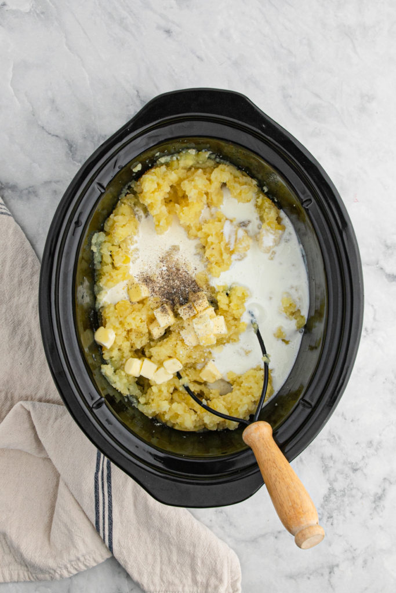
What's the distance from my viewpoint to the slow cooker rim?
The camera is 0.598 m from the slow cooker rim.
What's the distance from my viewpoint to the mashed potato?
The camera is 0.663 m from the mashed potato.
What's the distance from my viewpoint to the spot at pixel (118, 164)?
The camera is 0.614 m from the spot at pixel (118, 164).
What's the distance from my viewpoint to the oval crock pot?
The camera is 0.620 m from the oval crock pot.
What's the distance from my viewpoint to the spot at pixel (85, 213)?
The camera is 0.609 m from the spot at pixel (85, 213).
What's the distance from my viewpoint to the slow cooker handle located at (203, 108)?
The camera is 0.611 m from the slow cooker handle located at (203, 108).
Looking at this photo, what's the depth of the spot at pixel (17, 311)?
Roughly 0.707 m.
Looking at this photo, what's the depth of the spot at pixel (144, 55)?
Looks like 0.699 m.
